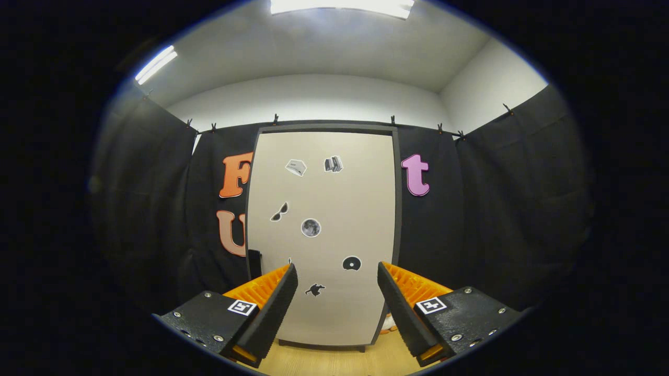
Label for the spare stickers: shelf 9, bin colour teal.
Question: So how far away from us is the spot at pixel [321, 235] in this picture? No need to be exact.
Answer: Approximately 367 mm.

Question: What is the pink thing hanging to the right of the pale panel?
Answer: It is a decorative lowercase letter t.

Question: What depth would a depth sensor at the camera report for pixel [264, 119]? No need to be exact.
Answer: 1161 mm or so.

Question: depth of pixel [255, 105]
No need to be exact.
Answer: That's 1192 mm.

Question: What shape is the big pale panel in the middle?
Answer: An upright rectangle

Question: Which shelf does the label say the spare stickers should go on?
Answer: The spare stickers should go on shelf 9.

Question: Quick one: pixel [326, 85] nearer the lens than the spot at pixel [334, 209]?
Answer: no

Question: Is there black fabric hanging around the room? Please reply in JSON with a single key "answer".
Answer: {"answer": "yes"}

